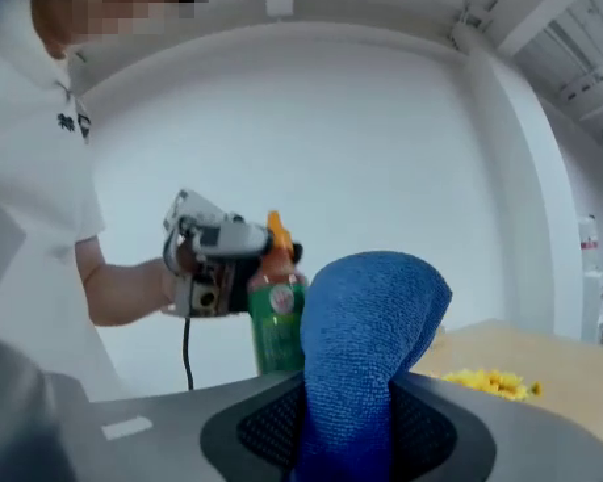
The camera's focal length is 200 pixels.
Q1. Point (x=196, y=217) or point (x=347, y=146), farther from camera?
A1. point (x=347, y=146)

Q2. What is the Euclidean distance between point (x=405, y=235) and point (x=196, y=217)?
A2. roughly 830 mm

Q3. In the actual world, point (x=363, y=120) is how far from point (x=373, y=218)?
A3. roughly 525 mm

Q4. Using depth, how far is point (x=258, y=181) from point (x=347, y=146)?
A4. roughly 437 mm

